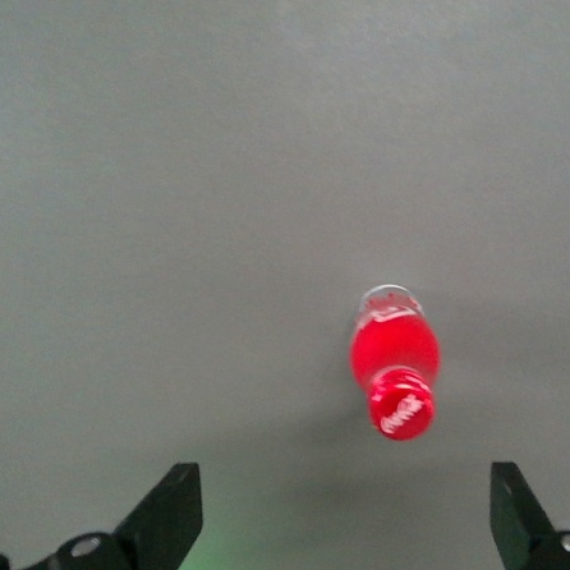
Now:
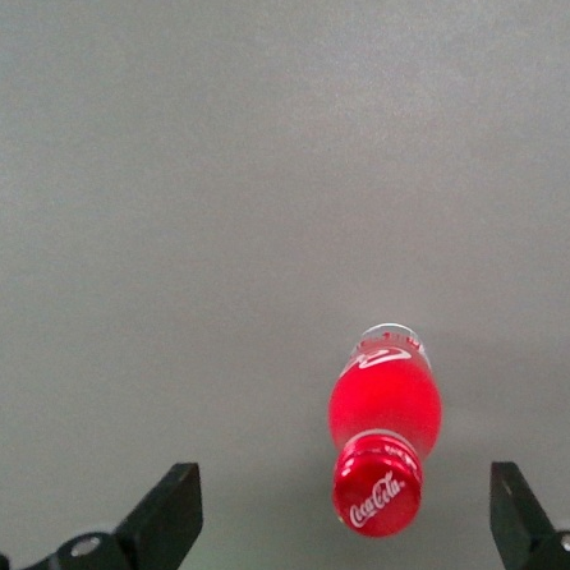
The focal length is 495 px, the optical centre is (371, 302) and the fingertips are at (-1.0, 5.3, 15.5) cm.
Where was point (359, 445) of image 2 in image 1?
[385, 377]
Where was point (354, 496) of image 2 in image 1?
[384, 411]
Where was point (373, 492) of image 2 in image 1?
[398, 408]
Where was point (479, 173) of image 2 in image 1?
[472, 156]
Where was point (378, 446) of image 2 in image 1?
[401, 376]
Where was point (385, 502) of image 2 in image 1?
[407, 415]
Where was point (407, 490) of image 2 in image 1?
[422, 407]
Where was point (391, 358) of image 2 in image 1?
[401, 314]
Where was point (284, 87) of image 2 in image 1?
[298, 74]
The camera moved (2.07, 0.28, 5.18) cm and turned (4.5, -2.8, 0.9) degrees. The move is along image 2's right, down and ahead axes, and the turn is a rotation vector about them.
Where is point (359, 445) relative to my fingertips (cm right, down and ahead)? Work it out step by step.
Match in image 1: (385, 377)
Lens distortion: small
With the camera's turn undone = (385, 377) rotated by (-4.5, 2.8, -0.9) degrees = (411, 417)
Shift in x = 411 − 359 = 52 px
Pixels from centre = 411 − 371 = 40 px
Depth = (focal length × move right − pixels from centre × move ahead) ÷ shift = (495 × 2.07 − 40 × 5.18) ÷ 52 = (1024.65 − 207.2) ÷ 52 = 817.45 ÷ 52 = 15.7 cm
Right of the camera = (x − centre x) × depth ÷ focal length = (359 − 371) × 15.7 ÷ 495 = -0.4 cm
Down from the camera = (y − centre y) × depth ÷ focal length = (445 − 302) × 15.7 ÷ 495 = 4.5 cm
From the fingertips = (right, down, depth) − fingertips = (-0.4, 4.5, 15.7) − (-1.0, 5.3, 15.5) = (0.6, -0.8, 0.2) cm
If I closed now, would that point be between the fingertips? yes
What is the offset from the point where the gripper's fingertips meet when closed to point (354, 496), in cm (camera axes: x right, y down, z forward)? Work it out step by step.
Match in image 1: (384, 411)
Lens distortion: small
With the camera's turn undone = (384, 411) rotated by (-4.5, 2.8, -0.9) degrees = (411, 452)
Shift in x = 411 − 354 = 57 px
Pixels from centre = 411 − 371 = 40 px
Depth = (focal length × move right − pixels from centre × move ahead) ÷ shift = (495 × 2.07 − 40 × 5.18) ÷ 57 = (1024.65 − 207.2) ÷ 57 = 817.45 ÷ 57 = 14.3 cm
Right of the camera = (x − centre x) × depth ÷ focal length = (354 − 371) × 14.3 ÷ 495 = -0.5 cm
Down from the camera = (y − centre y) × depth ÷ focal length = (496 − 302) × 14.3 ÷ 495 = 5.6 cm
From the fingertips = (right, down, depth) − fingertips = (-0.5, 5.6, 14.3) − (-1.0, 5.3, 15.5) = (0.5, 0.3, -1.2) cm
If I closed now, would that point be between the fingertips? yes
